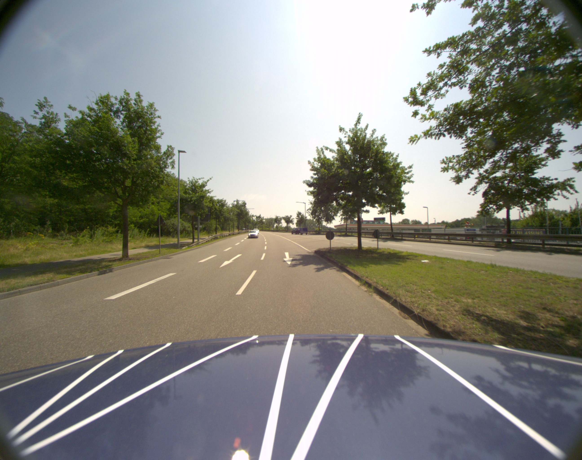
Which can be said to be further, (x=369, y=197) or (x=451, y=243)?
(x=451, y=243)

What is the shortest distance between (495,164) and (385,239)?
23284 millimetres

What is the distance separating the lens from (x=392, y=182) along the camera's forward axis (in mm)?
11215

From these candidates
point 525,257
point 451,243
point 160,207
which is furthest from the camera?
point 160,207

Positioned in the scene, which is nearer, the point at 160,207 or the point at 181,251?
the point at 181,251

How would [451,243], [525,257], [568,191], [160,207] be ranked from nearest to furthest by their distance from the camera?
[525,257], [568,191], [451,243], [160,207]

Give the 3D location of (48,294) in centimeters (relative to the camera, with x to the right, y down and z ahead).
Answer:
(-766, 195, 643)

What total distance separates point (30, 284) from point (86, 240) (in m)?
14.2

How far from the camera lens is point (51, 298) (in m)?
5.88

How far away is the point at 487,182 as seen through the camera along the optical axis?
14.5 meters

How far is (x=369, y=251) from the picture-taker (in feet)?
40.9

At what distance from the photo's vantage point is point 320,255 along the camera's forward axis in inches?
464

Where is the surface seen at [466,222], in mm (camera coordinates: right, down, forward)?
(50892, -2886, 59758)

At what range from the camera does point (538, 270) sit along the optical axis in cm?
696

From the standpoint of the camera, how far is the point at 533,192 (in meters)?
12.5

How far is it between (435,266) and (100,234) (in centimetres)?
2848

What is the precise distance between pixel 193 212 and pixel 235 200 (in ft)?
94.2

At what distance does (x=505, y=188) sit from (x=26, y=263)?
27.9 metres

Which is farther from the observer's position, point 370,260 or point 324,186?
point 324,186

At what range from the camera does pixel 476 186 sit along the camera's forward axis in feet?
47.5

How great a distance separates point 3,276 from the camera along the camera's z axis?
8.08 meters

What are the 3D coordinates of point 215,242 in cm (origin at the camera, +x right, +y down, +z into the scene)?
(-1009, 137, 2680)

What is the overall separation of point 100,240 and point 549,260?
32.7 metres
